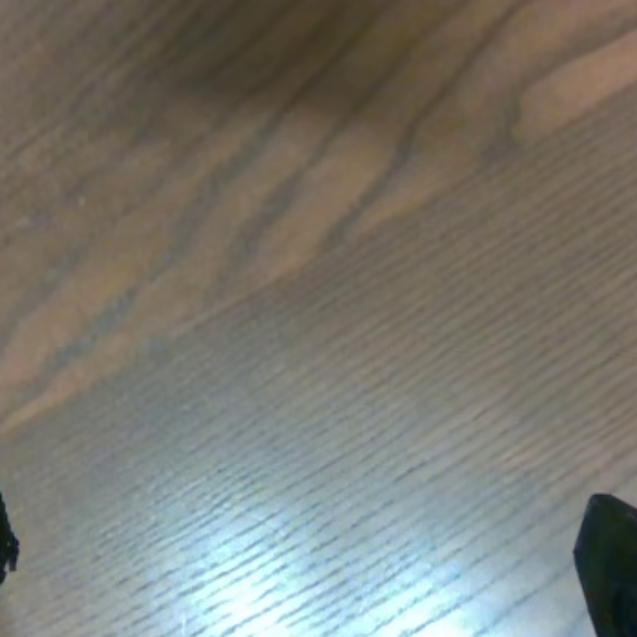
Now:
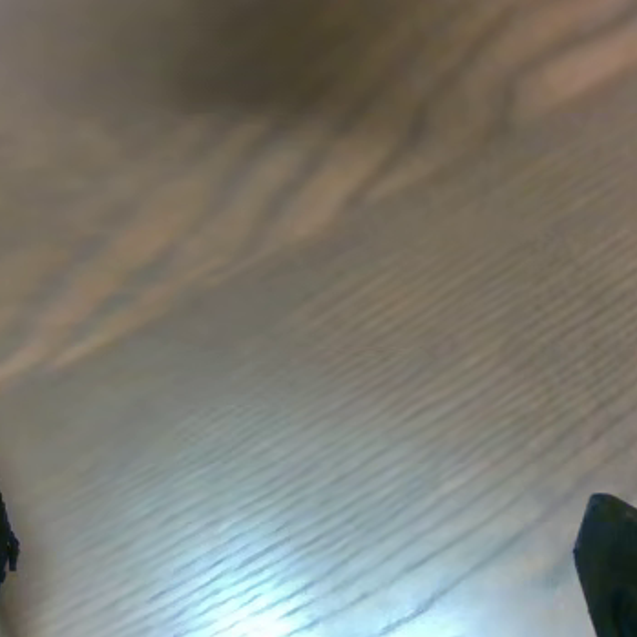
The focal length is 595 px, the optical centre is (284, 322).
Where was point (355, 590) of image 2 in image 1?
out of view
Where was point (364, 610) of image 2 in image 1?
out of view
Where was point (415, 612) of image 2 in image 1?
out of view
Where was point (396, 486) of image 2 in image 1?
[390, 549]
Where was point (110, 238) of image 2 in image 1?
[62, 282]
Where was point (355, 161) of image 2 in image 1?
[337, 189]
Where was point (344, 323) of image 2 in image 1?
[328, 373]
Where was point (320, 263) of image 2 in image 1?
[300, 306]
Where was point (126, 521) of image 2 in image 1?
[95, 591]
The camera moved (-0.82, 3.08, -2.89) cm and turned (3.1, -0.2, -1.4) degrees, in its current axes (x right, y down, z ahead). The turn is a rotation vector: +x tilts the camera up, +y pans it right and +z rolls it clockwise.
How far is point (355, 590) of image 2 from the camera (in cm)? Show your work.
Same point in image 1: out of view, so can't triangulate
Estimated depth ≈ 25.2 cm
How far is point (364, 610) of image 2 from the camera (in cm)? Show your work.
Same point in image 1: out of view, so can't triangulate
Estimated depth ≈ 25.2 cm
